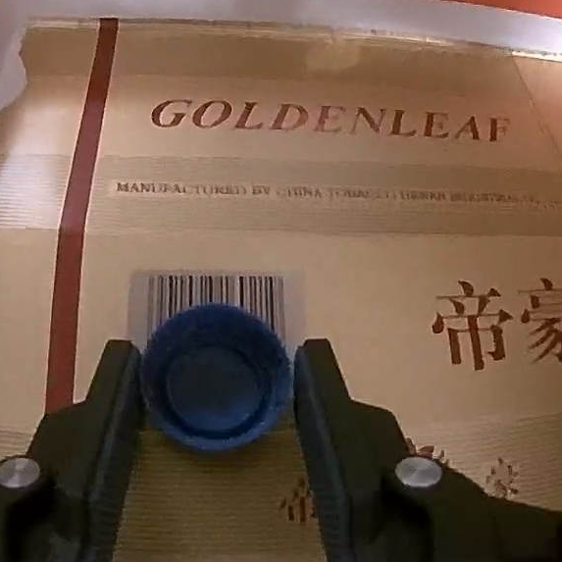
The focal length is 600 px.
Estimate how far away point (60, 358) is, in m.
0.125
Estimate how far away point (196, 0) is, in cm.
18.8
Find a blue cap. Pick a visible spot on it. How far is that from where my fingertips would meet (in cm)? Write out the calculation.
Where the fingertips would meet: at (221, 359), depth ≈ 13.1 cm
Blue cap: at (216, 369), depth ≈ 11.7 cm
Ahead = object depth - fingertip depth = 11.7 - 13.1 = -1.4 cm
Right of the fingertips ≈ -0.1 cm
Down from the fingertips ≈ -0.2 cm
Total distance = √(ahead² + right² + down²) = √((-1.4)² + (-0.1)² + (-0.2)²) = 1.4 cm
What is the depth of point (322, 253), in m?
0.145
